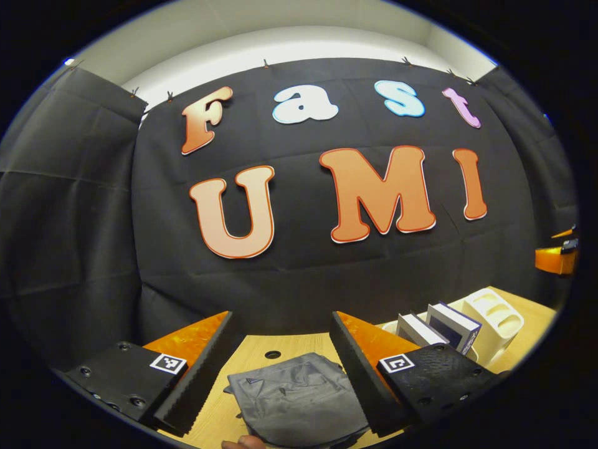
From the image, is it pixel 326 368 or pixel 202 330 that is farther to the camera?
pixel 326 368

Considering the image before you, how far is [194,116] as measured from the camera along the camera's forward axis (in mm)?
574

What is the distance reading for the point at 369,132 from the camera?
19.91 inches

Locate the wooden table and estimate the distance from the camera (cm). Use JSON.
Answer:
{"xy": [286, 349], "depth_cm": 58.7}

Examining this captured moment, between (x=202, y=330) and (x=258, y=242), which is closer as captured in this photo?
(x=202, y=330)

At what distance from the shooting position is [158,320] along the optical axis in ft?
1.957

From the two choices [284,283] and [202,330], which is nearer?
[202,330]

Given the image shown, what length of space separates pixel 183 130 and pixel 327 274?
793 mm

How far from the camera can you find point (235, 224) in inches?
23.54

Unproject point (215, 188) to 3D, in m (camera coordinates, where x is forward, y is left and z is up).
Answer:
(0.582, 0.264, 0.134)

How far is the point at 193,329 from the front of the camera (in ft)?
0.329

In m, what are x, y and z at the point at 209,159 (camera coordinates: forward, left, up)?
(0.582, 0.292, 0.247)

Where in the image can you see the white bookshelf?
(495,315)

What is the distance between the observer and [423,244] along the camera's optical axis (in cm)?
53.7

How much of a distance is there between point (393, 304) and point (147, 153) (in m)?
1.155

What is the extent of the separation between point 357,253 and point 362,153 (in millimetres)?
339

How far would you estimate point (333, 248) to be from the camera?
23.64 inches

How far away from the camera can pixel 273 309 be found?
2.141 ft

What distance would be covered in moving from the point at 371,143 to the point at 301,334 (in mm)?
794
